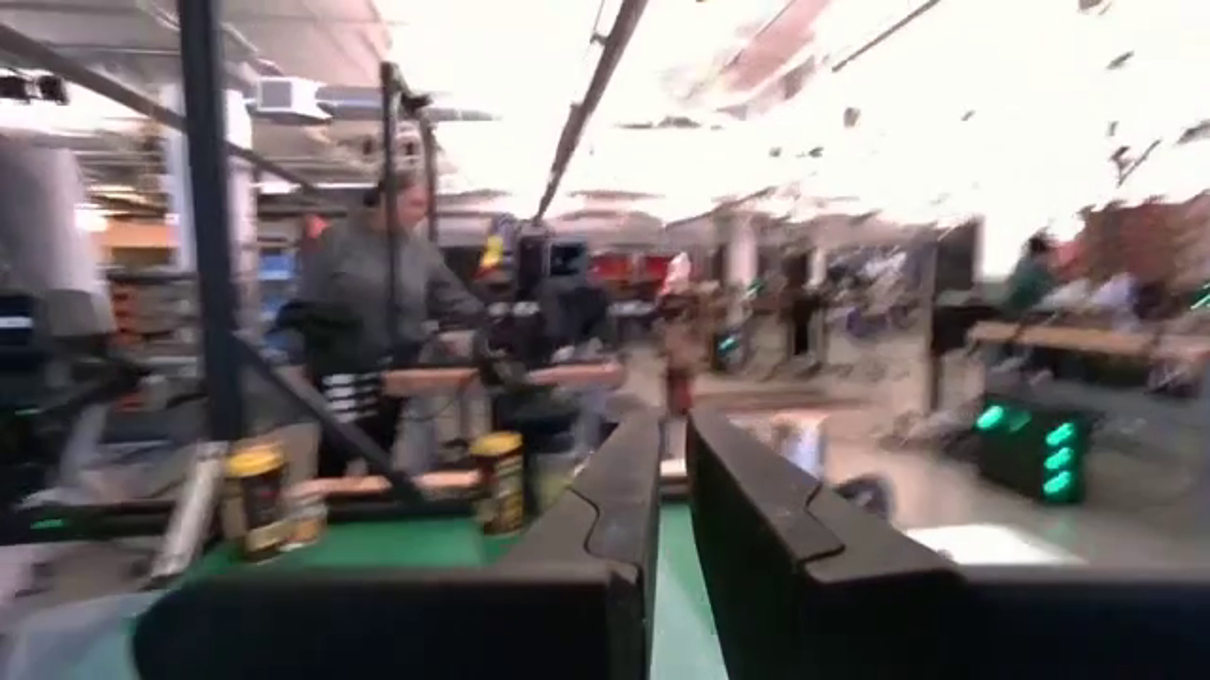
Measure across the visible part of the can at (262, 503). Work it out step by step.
Actual size ≈ 6.4 cm
Edges: (224, 503), (284, 503)
Size in the image = 284 - 224 = 60 px
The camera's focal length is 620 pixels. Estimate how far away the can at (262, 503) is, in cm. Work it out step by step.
Depth = focal length * actual size / size in the image = 620 * 6.4 / 60 = 66.1 cm
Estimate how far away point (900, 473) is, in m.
3.633
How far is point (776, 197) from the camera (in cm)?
520.6
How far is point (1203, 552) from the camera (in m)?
2.514
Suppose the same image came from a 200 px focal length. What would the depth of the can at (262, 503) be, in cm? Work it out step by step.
Depth = focal length * actual size / size in the image = 200 * 6.4 / 60 = 21.3 cm
